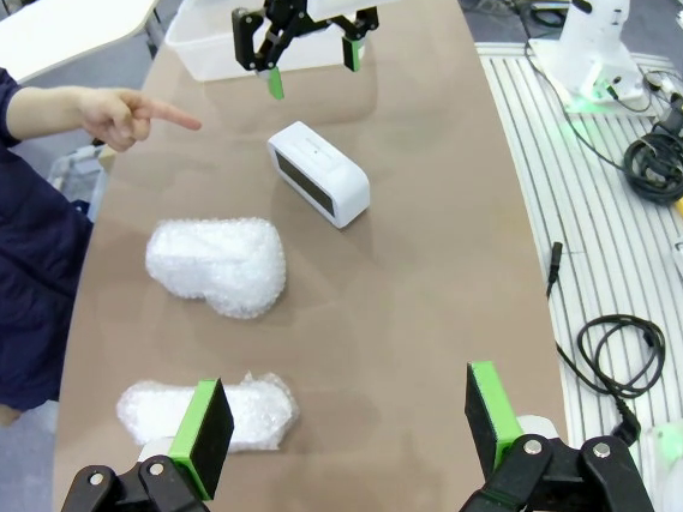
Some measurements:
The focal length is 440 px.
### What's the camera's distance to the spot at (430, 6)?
Roughly 72.9cm from the viewpoint.

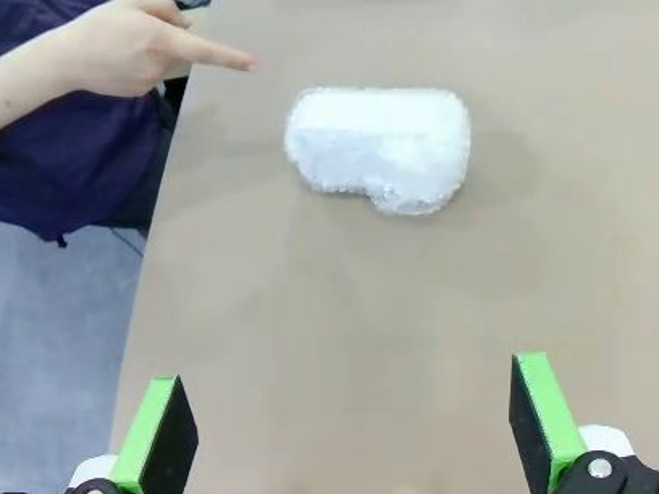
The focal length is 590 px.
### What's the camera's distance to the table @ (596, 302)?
Roughly 44.8cm from the viewpoint.

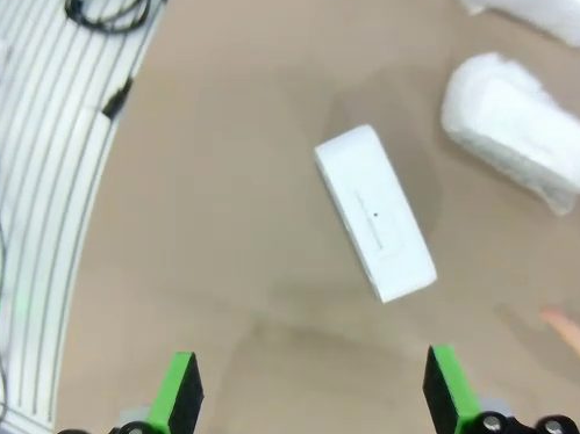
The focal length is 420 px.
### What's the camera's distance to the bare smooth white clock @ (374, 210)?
Roughly 31.1cm from the viewpoint.

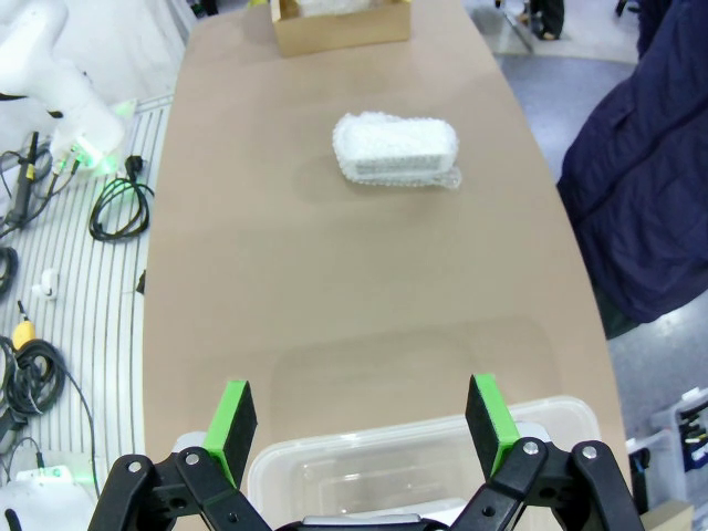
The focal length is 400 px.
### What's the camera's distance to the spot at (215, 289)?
Roughly 50.5cm from the viewpoint.

